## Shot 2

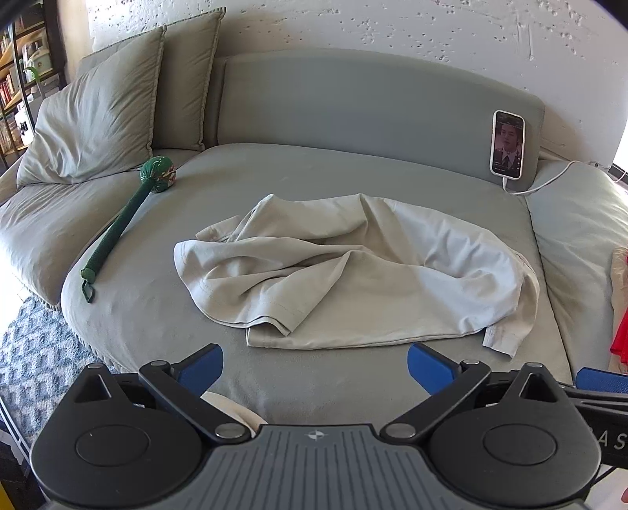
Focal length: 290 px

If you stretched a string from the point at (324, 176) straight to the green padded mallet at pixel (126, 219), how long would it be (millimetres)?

around 387 mm

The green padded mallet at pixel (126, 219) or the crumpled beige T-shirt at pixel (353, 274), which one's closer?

the crumpled beige T-shirt

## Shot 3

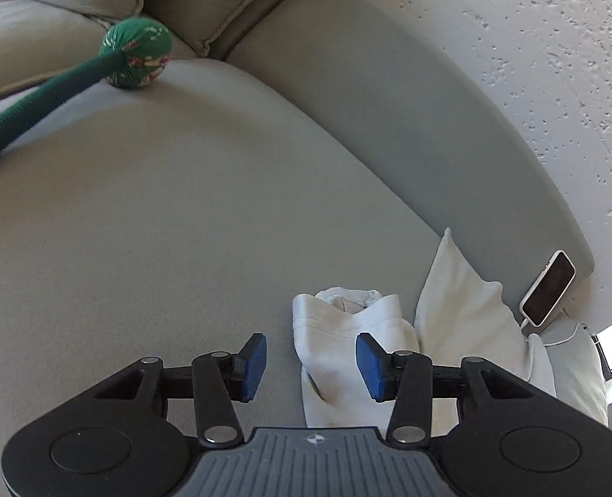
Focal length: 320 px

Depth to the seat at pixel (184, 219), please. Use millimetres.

around 211 mm

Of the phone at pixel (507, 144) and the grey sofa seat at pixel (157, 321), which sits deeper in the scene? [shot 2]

the phone

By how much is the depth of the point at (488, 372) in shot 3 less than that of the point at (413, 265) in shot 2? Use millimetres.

291 mm

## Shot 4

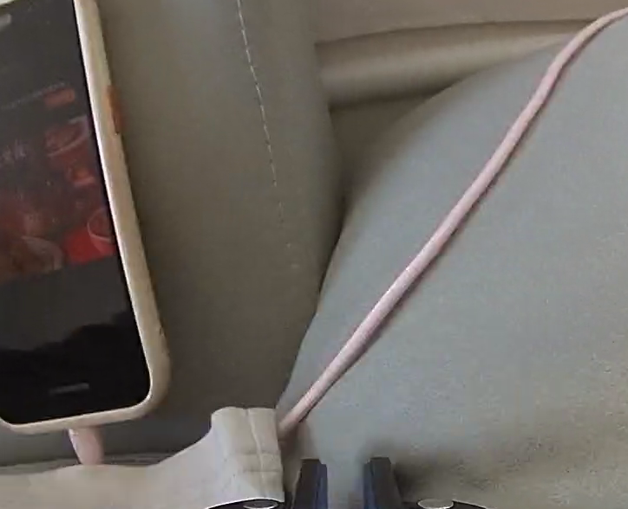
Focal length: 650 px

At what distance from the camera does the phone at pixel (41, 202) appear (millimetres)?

around 215 mm

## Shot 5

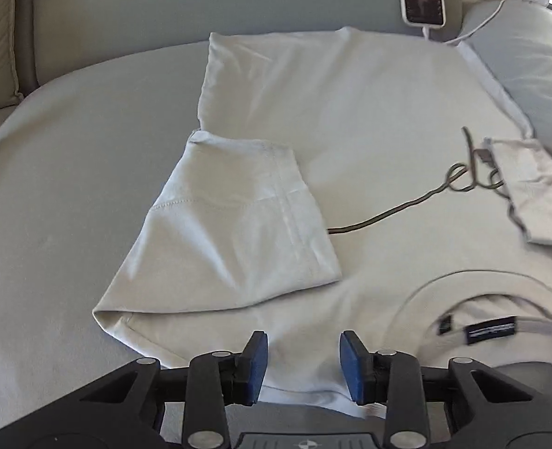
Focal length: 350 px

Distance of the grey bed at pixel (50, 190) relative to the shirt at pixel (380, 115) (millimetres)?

around 345 mm

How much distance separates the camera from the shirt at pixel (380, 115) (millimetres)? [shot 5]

around 337 mm

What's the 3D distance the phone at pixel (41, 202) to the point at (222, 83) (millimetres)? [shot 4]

around 77 mm

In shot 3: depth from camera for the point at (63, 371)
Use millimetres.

around 101 mm

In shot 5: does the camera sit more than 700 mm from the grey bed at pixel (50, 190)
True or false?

false

